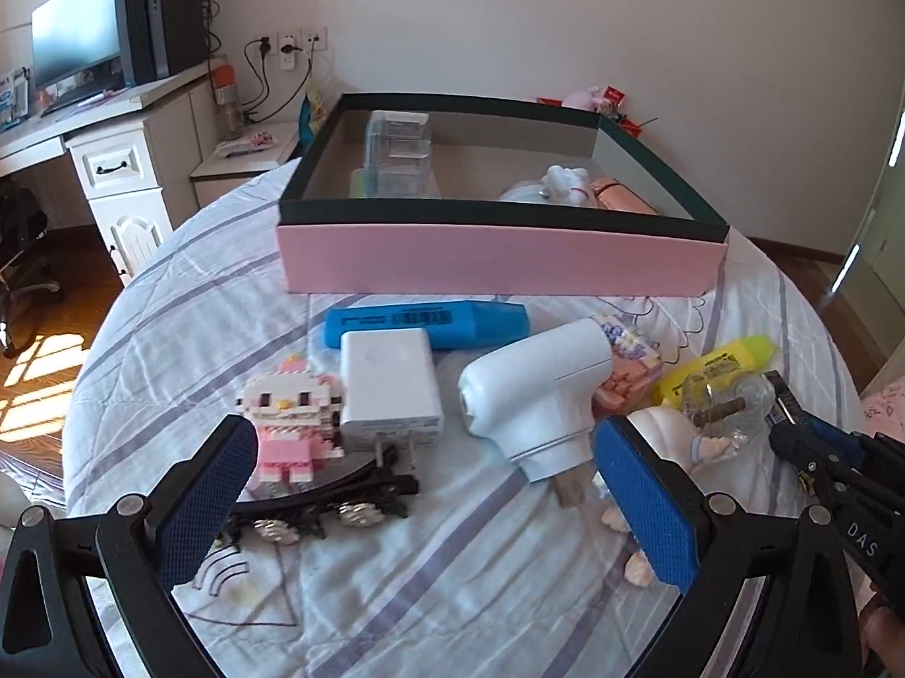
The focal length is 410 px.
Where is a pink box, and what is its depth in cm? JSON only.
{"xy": [497, 259], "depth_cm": 22.1}
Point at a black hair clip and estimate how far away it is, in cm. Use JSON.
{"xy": [333, 503], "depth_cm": 13.3}
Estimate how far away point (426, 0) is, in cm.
105.8
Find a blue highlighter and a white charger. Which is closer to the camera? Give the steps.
Blue highlighter: pixel (432, 322), depth: about 19.7 cm
White charger: pixel (389, 388), depth: about 15.8 cm
Compare the depths: 15.8 < 19.7
Closer to the camera: white charger
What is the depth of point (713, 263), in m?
0.225
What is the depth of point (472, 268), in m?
0.225
